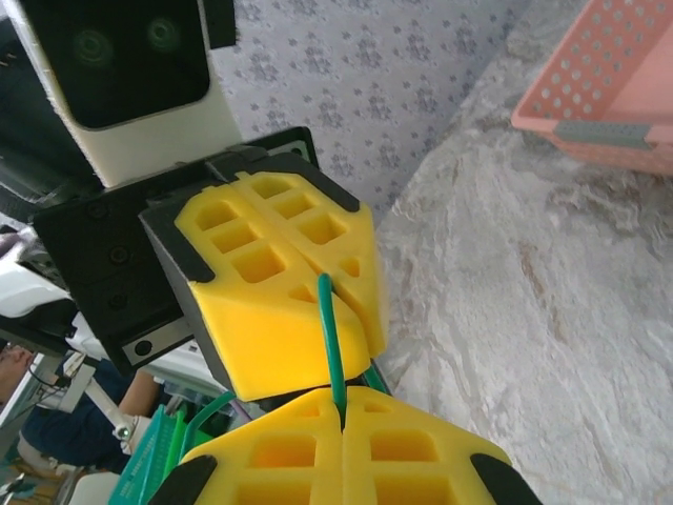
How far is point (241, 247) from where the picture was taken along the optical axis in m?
0.099

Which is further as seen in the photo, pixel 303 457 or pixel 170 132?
pixel 170 132

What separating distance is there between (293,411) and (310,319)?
1.8 cm

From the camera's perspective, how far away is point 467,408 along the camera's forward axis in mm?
373

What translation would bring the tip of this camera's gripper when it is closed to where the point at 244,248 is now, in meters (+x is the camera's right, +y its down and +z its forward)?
(-0.024, -0.036, 0.006)

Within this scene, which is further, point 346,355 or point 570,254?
point 570,254

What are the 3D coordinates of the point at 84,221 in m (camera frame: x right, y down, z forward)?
(-0.073, -0.009, 0.117)

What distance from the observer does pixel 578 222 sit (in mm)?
366

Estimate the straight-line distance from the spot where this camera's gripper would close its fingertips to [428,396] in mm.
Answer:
359

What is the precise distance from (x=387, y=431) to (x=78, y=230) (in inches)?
4.03

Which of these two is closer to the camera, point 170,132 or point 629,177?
point 170,132

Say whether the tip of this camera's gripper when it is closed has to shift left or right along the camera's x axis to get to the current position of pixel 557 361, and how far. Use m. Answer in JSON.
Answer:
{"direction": "right", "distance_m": 0.172}

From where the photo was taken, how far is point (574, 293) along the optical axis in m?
0.337

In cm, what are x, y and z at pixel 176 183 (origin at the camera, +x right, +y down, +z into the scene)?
(-5.1, -2.2, 13.0)

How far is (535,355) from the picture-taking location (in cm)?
34.0

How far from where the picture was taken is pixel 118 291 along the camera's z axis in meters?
0.129

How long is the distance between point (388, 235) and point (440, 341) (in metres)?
0.253

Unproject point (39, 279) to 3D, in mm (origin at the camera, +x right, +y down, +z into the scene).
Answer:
(-216, 19, 294)

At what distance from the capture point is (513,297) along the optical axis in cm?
38.9

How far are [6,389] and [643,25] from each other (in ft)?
3.600

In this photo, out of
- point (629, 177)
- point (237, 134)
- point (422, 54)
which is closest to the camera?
point (237, 134)

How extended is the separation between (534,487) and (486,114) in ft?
1.561

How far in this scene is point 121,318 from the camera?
0.133 metres

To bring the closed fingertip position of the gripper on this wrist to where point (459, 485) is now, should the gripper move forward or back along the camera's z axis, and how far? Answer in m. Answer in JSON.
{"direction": "back", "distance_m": 0.037}

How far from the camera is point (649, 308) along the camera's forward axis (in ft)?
0.927

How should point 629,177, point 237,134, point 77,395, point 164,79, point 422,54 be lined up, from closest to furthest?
point 164,79
point 237,134
point 629,177
point 422,54
point 77,395

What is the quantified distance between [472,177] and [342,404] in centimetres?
51.0
